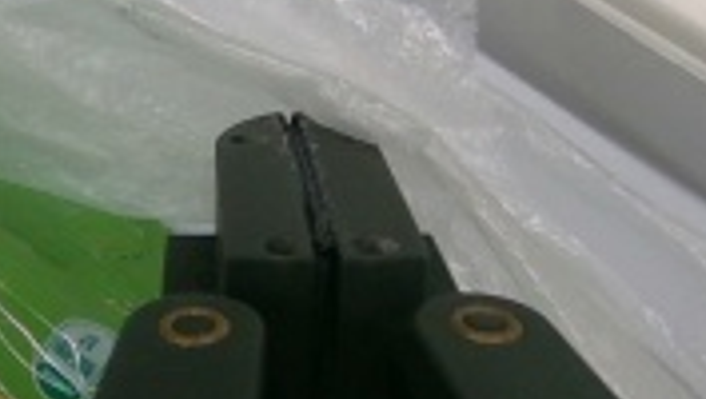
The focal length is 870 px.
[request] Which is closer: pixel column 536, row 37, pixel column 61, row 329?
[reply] Pixel column 61, row 329
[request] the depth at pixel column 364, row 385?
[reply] 8.2 cm
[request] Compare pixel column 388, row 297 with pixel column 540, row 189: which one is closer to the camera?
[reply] Pixel column 388, row 297
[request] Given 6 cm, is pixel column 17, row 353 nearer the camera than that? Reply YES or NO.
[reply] NO
